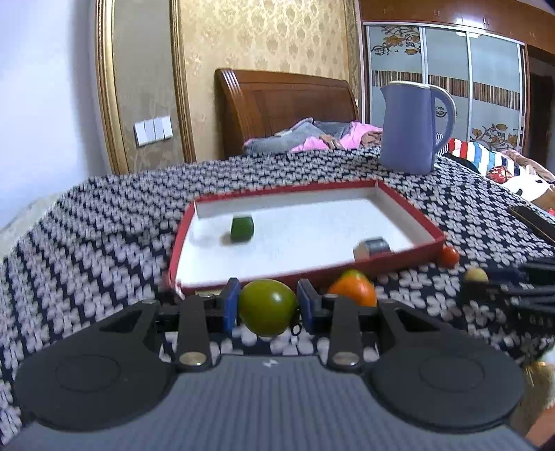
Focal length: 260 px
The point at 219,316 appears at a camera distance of 9.0 centimeters.
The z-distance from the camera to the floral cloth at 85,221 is 42.1 centimeters.
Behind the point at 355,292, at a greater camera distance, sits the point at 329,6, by 168.4 centimeters.
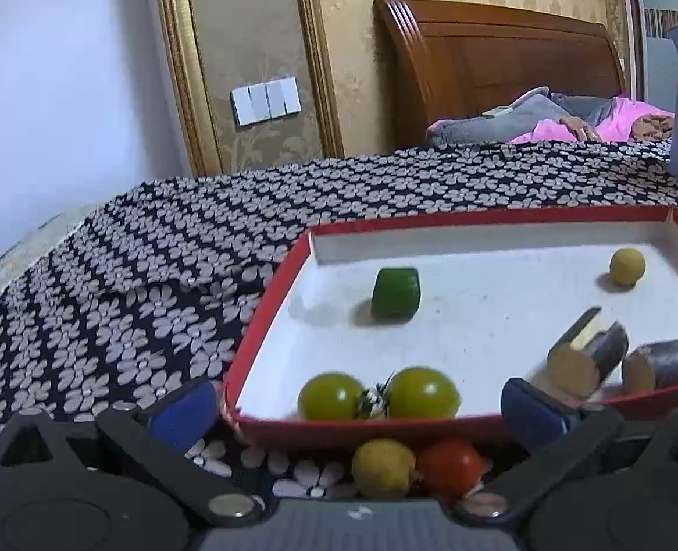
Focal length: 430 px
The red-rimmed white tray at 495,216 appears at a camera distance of 31.6 centimeters.
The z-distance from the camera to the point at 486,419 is 16.0 centimeters.
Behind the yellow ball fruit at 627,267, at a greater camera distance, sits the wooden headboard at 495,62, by 107.2 centimeters.
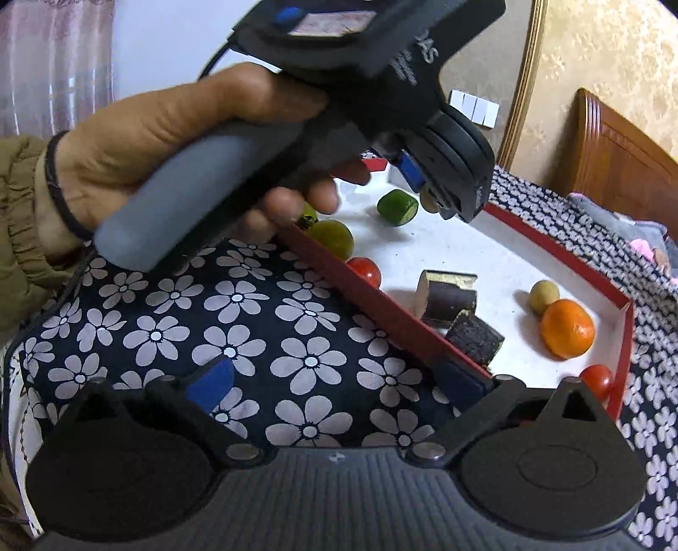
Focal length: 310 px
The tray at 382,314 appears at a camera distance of 18.0 centimeters.
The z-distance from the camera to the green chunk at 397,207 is 28.3 centimeters.
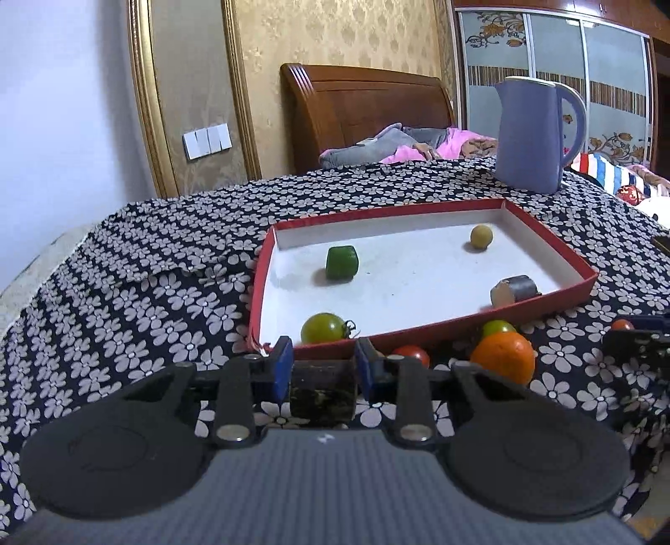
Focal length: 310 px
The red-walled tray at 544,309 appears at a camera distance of 21.6 centimeters.
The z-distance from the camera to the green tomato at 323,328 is 21.6 centimeters.
